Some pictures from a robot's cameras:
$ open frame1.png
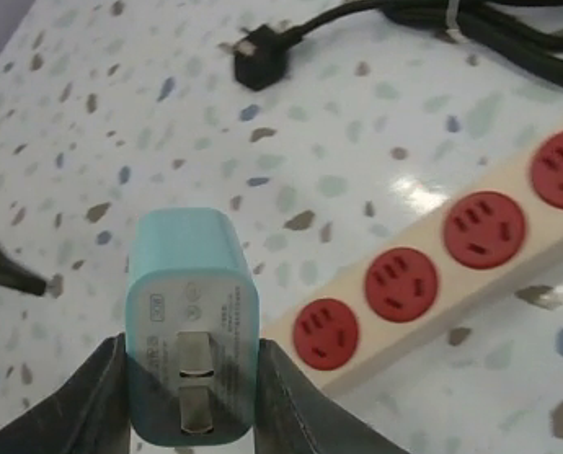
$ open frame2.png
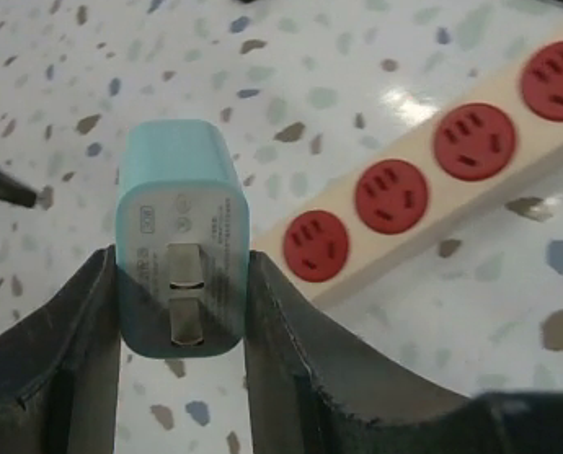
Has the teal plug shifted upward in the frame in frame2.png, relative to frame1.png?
Yes.
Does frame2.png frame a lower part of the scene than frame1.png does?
Yes.
